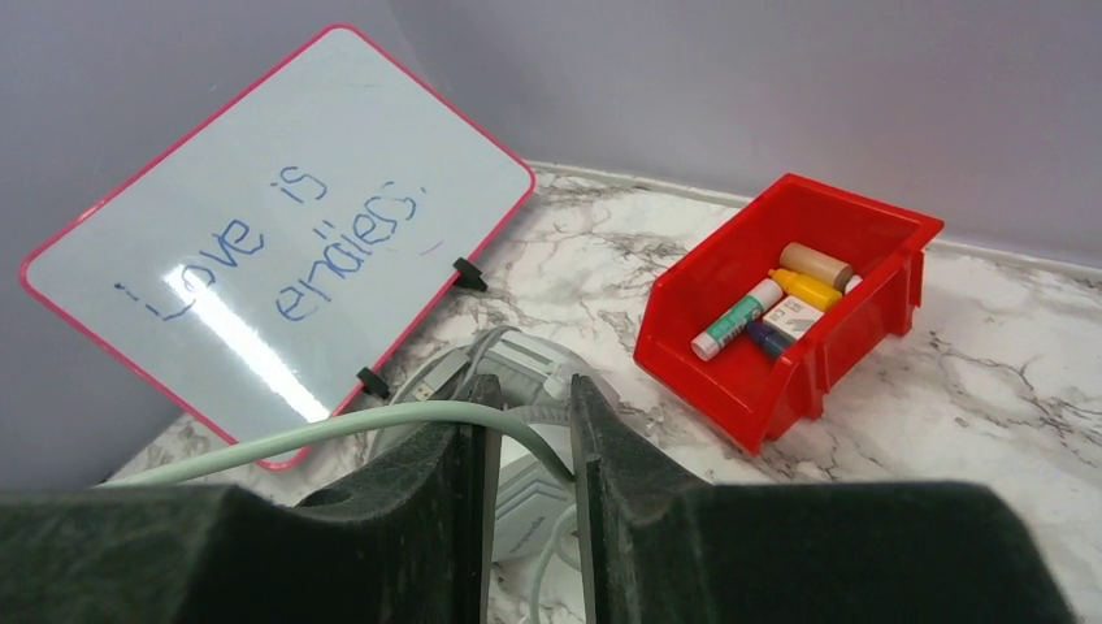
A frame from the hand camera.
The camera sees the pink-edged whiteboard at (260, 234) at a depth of 56 centimeters.
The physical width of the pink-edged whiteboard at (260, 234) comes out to 41 centimeters.
